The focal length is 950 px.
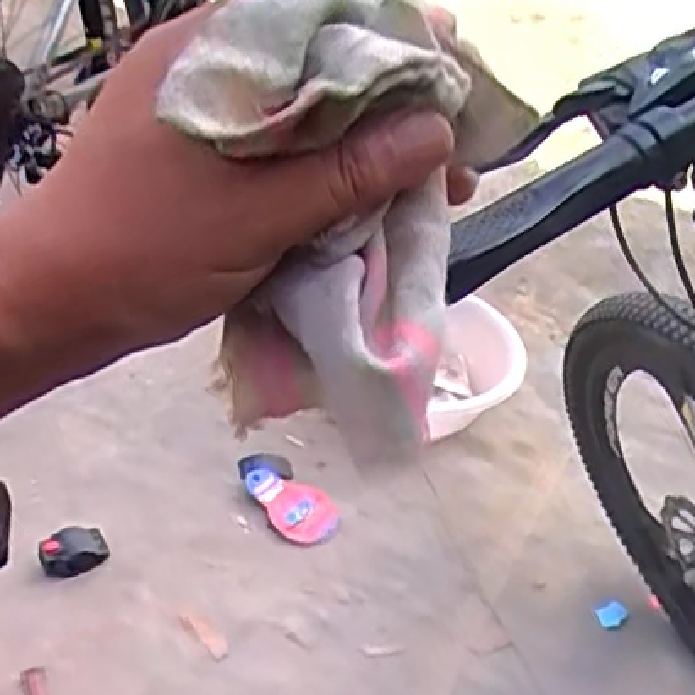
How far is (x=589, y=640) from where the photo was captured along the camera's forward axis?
42.18 inches

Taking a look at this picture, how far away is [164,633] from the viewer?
1024 mm

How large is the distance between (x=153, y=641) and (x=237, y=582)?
128mm

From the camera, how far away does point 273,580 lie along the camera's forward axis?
1.11 meters

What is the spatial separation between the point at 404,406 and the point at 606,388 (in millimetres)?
758

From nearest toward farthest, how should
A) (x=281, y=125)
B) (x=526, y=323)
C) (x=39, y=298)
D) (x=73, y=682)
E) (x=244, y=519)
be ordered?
1. (x=281, y=125)
2. (x=39, y=298)
3. (x=73, y=682)
4. (x=244, y=519)
5. (x=526, y=323)

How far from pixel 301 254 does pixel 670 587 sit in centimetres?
92.6

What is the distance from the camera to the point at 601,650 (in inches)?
41.78

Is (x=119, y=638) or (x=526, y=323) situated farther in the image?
(x=526, y=323)

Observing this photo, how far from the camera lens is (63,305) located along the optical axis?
10.65 inches

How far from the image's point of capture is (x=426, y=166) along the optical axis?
0.854ft

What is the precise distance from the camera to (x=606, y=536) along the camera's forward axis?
120.1 cm

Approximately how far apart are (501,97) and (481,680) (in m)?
0.87

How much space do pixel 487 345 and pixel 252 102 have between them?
1.04m

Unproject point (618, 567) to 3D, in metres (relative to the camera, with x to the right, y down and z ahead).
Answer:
(0.329, 0.267, 1.149)

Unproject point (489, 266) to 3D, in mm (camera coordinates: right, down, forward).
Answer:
(57, -33, 379)

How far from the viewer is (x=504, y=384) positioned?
4.132 feet

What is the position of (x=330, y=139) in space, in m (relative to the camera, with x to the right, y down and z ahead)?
(-0.004, -0.054, 0.245)

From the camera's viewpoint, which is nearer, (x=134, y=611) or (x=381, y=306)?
(x=381, y=306)

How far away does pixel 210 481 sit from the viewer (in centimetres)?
119.5

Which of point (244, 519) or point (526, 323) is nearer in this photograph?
point (244, 519)

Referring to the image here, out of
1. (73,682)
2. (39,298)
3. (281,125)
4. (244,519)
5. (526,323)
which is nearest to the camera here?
(281,125)

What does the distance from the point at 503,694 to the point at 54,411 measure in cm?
64.3
